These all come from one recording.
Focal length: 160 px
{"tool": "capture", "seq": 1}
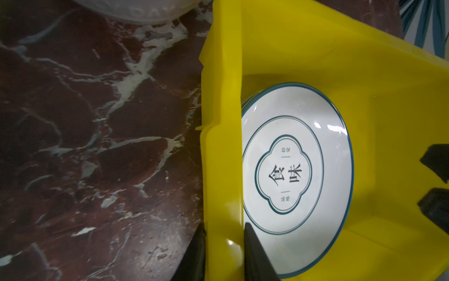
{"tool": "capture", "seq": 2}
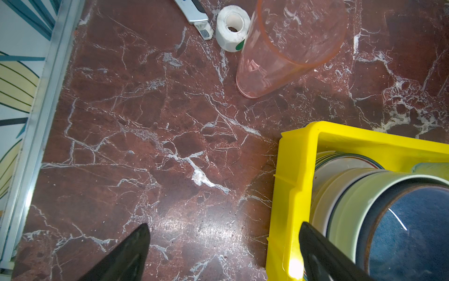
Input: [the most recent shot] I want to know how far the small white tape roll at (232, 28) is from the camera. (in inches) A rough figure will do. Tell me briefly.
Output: About 10in from the camera.
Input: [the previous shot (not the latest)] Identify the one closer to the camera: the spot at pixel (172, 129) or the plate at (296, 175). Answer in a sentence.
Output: I'd say the spot at pixel (172, 129).
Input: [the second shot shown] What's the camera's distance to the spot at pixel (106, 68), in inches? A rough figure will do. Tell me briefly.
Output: About 9in from the camera.
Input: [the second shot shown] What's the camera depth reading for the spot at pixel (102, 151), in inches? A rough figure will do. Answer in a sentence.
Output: I'd say 9in.
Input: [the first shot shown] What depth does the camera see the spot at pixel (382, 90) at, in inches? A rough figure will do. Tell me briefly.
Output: Close to 10in.
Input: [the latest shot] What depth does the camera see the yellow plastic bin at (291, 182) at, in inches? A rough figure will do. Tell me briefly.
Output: 8in, roughly.
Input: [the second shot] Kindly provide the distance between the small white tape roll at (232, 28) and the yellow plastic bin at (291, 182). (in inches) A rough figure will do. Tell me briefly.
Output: roughly 9in
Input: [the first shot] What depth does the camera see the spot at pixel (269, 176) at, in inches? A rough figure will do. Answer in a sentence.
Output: It's about 7in away.
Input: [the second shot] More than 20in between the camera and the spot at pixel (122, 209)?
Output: no
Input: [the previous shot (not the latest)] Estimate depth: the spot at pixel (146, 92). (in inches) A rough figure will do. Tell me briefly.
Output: Depth: 6in.
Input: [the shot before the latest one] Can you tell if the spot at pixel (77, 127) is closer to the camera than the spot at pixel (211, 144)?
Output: no
